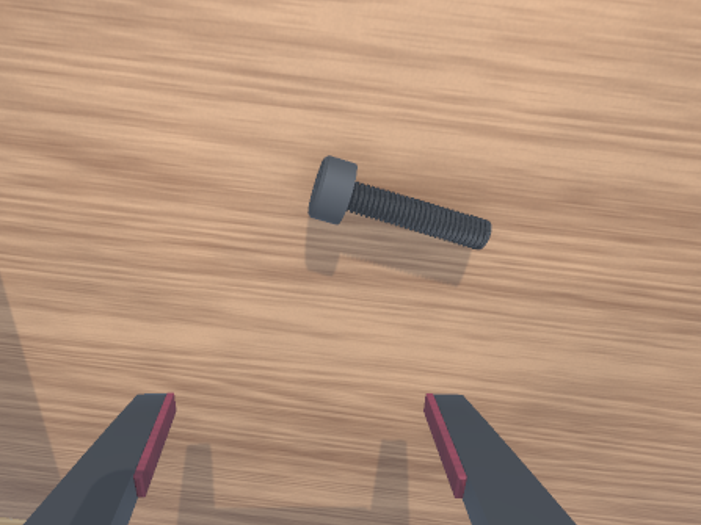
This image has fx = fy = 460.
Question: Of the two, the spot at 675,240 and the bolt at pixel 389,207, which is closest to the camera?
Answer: bolt at pixel 389,207

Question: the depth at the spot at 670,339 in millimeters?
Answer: 151

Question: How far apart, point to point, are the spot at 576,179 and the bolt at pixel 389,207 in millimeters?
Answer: 47

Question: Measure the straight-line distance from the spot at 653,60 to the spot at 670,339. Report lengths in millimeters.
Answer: 85

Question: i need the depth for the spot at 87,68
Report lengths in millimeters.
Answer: 101

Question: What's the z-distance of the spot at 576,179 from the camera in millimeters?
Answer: 121

